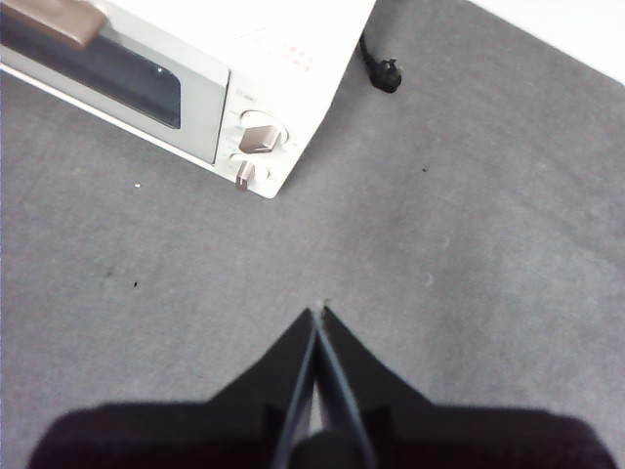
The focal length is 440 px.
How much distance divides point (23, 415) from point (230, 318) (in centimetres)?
18.3

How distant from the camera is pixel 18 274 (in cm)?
38.2

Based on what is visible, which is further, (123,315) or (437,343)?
(437,343)

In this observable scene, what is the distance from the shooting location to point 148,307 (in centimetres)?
40.9

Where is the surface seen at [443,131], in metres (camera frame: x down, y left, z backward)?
(-0.132, -0.161, -0.574)

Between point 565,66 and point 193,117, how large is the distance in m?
0.604

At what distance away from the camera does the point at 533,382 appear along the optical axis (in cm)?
52.6

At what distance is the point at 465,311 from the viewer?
0.519 meters

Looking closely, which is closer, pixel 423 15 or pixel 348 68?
pixel 348 68

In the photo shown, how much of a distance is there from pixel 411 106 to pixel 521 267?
248mm

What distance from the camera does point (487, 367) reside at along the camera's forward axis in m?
0.510

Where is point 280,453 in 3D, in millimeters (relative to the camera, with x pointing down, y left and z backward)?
(37, 7, -75)

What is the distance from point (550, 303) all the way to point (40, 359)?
1.839 ft

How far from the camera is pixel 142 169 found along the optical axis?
17.23 inches

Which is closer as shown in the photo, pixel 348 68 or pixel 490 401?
pixel 490 401

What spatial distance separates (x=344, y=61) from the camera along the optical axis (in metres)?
0.295

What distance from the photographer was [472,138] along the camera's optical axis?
0.586 m
